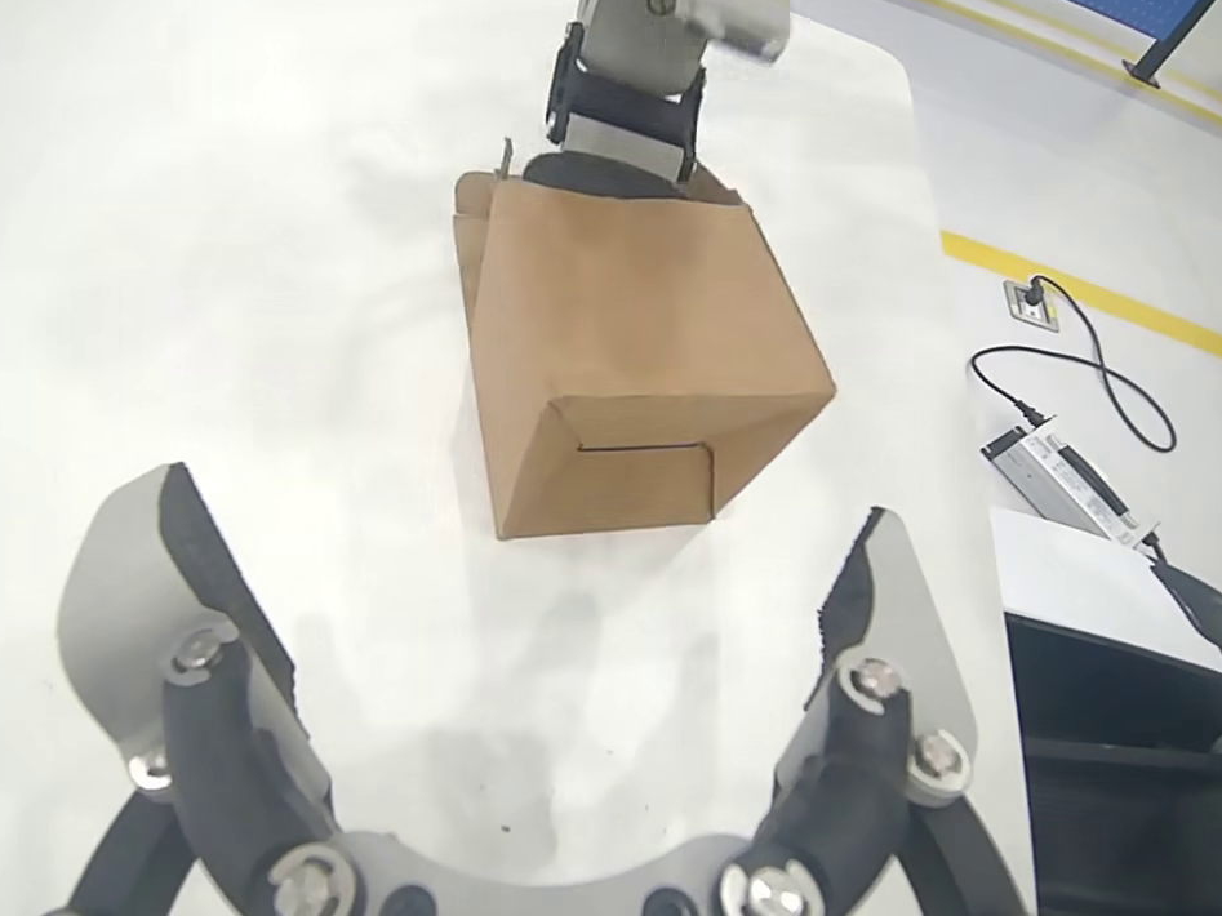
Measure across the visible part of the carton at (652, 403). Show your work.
Physical span ≈ 10.6 cm
Opposite edges: (636, 200), (663, 525)
Apparent span = √((663 - 636)² + (525 - 200)²) = 326 px
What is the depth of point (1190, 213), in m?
1.74
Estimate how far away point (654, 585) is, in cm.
21.1
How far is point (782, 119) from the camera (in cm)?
39.3
